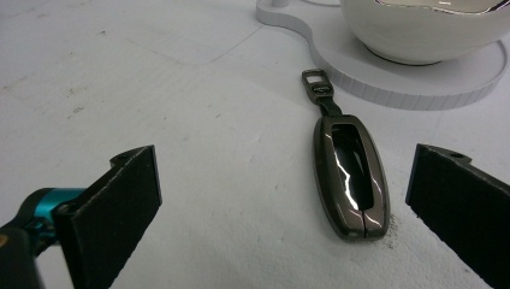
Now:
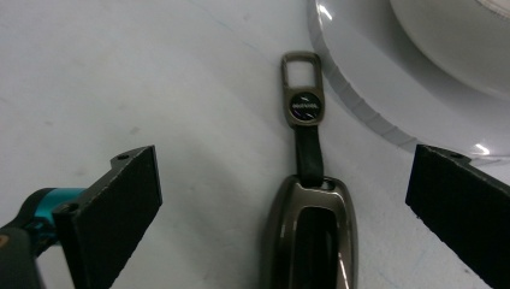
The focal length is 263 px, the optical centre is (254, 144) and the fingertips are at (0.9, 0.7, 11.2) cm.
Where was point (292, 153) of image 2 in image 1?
[320, 114]
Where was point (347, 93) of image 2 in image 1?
[344, 81]
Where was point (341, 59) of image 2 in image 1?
[336, 65]
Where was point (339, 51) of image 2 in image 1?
[334, 60]
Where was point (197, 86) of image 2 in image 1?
[254, 92]
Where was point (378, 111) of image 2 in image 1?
[370, 84]
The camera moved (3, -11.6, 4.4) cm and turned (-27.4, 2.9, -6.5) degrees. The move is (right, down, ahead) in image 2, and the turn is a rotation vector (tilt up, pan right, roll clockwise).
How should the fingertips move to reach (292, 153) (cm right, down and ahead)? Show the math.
In image 1: (320, 114)
Lens distortion: small
With the camera's turn undone = (320, 114) rotated by (27.4, -2.9, 6.5) degrees = (328, -22)
Shift in y = -22 - 153 = -175 px
Pixels from centre = -22 - 144 = -166 px
Depth = (focal length * move down - pixels from centre * move ahead) / shift = (263 * (-11.6) - (-166) * 4.4) / (-175) = (-3050.8 - (-730.4)) / (-175) = -2320.4 / (-175) = 13.3 cm
Right of the camera = (x - centre x) * depth / focal length = (292 - 254) * 13.3 / 263 = 1.9 cm
Down from the camera = (y - centre y) * depth / focal length = (153 - 144) * 13.3 / 263 = 0.5 cm
Offset = (right, down, depth) - fingertips = (1.9, 0.5, 13.3) - (0.9, 0.7, 11.2) = (1.0, -0.2, 2.1) cm
Between the fingers? no
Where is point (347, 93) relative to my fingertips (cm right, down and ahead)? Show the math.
In image 1: (344, 81)
Lens distortion: small
With the camera's turn undone = (344, 81) rotated by (27.4, -2.9, 6.5) degrees = (367, -66)
Shift in y = -66 - 93 = -159 px
Pixels from centre = -66 - 144 = -210 px
Depth = (focal length * move down - pixels from centre * move ahead) / shift = (263 * (-11.6) - (-210) * 4.4) / (-159) = (-3050.8 - (-924)) / (-159) = -2126.8 / (-159) = 13.4 cm
Right of the camera = (x - centre x) * depth / focal length = (347 - 254) * 13.4 / 263 = 4.7 cm
Down from the camera = (y - centre y) * depth / focal length = (93 - 144) * 13.4 / 263 = -2.6 cm
Offset = (right, down, depth) - fingertips = (4.7, -2.6, 13.4) - (0.9, 0.7, 11.2) = (3.8, -3.3, 2.2) cm
Between the fingers? no
